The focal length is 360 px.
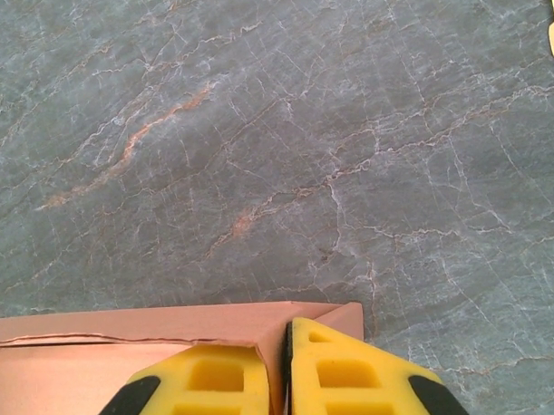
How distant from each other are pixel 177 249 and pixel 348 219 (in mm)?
116

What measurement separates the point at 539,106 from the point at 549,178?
0.039m

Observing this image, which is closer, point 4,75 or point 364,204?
point 364,204

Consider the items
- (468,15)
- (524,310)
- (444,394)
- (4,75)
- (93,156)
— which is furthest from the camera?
(4,75)

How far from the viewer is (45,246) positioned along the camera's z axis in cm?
28.1

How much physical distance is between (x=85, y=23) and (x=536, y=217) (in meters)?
0.369

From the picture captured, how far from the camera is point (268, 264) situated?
0.713 ft

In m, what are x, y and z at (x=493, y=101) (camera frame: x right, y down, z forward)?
(0.119, -0.058, 0.190)

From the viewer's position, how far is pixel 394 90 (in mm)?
209

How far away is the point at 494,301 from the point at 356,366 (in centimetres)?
14.1

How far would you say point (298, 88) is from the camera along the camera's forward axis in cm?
23.1

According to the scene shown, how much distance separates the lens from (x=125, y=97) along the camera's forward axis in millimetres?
280

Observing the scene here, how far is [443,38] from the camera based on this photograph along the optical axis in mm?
204

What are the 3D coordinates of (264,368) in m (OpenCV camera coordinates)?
(-0.002, 0.030, 0.067)

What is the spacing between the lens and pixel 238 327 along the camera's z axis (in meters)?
0.082

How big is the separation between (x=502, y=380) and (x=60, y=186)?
324 mm

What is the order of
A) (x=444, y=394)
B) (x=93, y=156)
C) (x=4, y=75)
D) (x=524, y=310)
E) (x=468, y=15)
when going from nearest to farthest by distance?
(x=444, y=394) → (x=524, y=310) → (x=468, y=15) → (x=93, y=156) → (x=4, y=75)

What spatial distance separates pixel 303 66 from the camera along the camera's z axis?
0.232 metres

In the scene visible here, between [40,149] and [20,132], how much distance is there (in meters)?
0.033

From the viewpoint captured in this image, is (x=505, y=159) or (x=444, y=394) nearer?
(x=444, y=394)

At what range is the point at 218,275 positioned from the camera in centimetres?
22.7

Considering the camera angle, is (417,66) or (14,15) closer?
(417,66)

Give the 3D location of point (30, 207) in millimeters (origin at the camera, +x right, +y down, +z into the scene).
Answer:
(-204, 0, 294)
